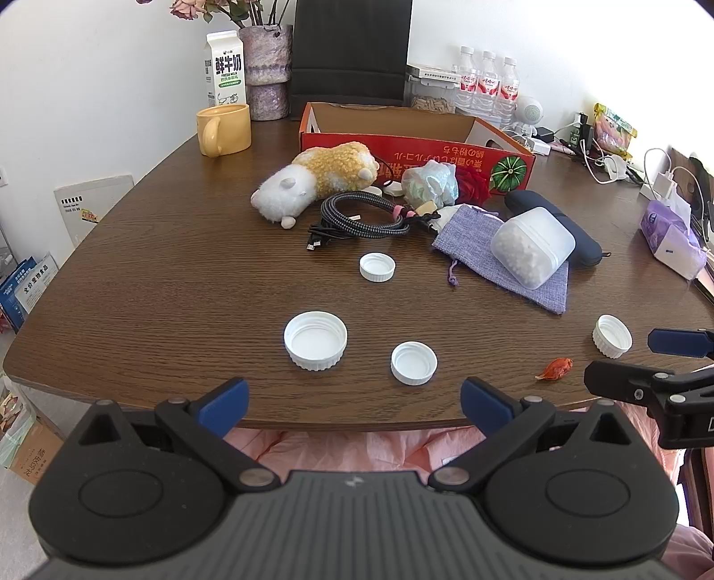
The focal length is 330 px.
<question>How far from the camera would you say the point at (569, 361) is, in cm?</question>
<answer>21.2cm</answer>
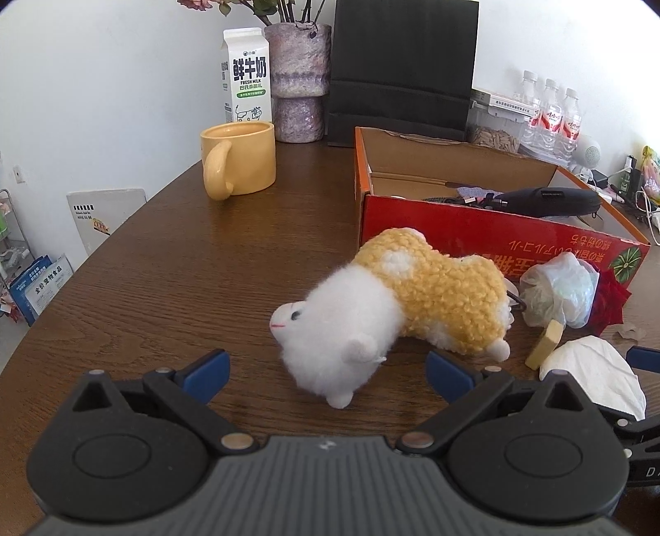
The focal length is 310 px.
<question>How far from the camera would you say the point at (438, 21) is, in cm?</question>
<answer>36.7cm</answer>
